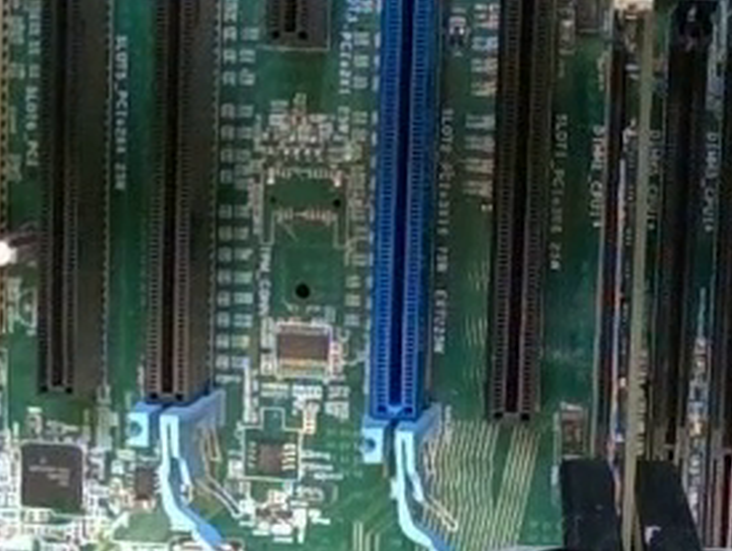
- distance between the motherboard at column 331, row 238 and the point at column 480, row 214: 1.1 inches
- the point at column 509, row 501 distance from the point at column 86, row 203: 3.7 inches
- 3D distance between the point at column 334, row 520 and the point at column 121, row 115: 3.3 inches
- the motherboard at column 331, row 238 z-depth: 7.7 inches
